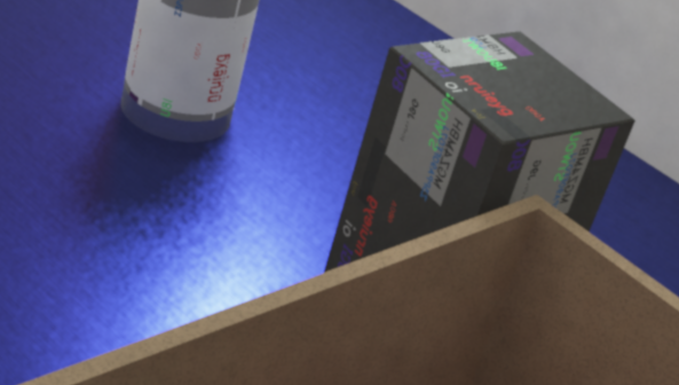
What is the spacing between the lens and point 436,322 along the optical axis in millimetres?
547

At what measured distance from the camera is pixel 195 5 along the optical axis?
0.80m

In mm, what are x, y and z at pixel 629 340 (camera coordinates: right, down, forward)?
(109, 56, 536)

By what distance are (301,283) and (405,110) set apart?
0.14 m

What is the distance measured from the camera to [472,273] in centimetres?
54.4

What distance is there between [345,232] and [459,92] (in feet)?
0.32

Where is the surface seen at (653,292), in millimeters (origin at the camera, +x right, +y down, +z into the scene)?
(115, 37, 523)

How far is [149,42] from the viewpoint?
82.6 cm

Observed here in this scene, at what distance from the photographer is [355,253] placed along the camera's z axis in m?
0.63

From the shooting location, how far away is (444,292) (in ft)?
1.76

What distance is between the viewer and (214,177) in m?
0.83

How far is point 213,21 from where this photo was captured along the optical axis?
81.0 centimetres

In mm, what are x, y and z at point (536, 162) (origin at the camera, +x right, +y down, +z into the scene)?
(78, -12, 566)

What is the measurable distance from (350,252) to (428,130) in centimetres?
8.3

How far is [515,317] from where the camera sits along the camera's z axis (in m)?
0.57

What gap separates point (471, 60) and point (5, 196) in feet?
0.97

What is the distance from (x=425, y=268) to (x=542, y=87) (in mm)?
118
